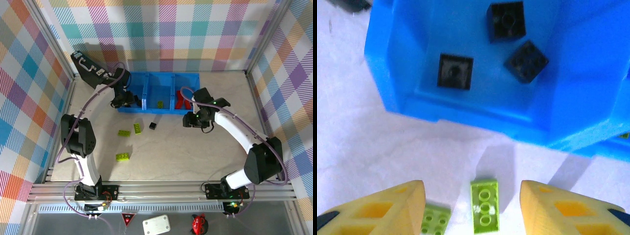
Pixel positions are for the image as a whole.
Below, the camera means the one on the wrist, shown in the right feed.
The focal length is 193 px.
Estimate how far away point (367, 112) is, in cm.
20.3
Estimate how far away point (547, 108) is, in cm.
18.8
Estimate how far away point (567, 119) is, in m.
0.153
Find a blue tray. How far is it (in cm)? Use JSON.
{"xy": [464, 112], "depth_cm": 16.2}
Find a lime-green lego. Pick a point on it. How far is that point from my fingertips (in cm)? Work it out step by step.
Where the fingertips would meet: pixel (472, 190), depth: about 9.3 cm
Lime-green lego: pixel (484, 202), depth: about 22.2 cm
Forward = object depth - fingertip depth = 22.2 - 9.3 = 12.9 cm
Right of the fingertips: about 1.5 cm
Down from the fingertips: about 6.3 cm
Straight-line distance = sqrt(forward^2 + right^2 + down^2) = sqrt(12.9^2 + 1.5^2 + 6.3^2) = 14.4 cm
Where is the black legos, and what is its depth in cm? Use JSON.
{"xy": [455, 71], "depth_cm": 18.4}
